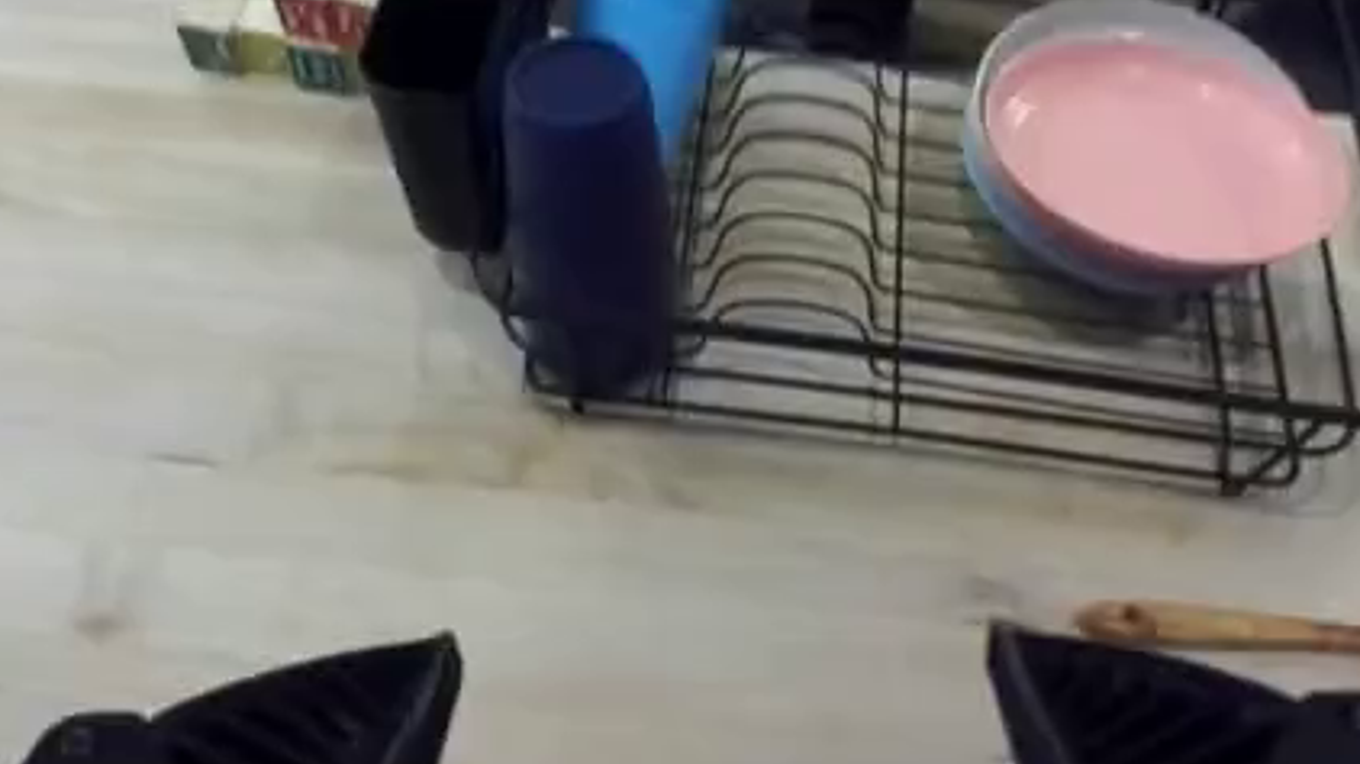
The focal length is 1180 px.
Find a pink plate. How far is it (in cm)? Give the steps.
Position in the image: (1158, 140)
Edge pixels: (988, 110), (1347, 205)
Size in the image = sqrt((1347 - 988)^2 + (205 - 110)^2) = 371 px
True size ≈ 17.4 cm
Depth = focal length * true size / size in the image = 1180 * 17.4 / 371 = 55.3 cm
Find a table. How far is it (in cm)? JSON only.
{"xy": [49, 401], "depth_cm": 54.3}
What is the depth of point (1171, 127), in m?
0.61
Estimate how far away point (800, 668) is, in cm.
50.7
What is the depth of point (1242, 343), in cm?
60.8
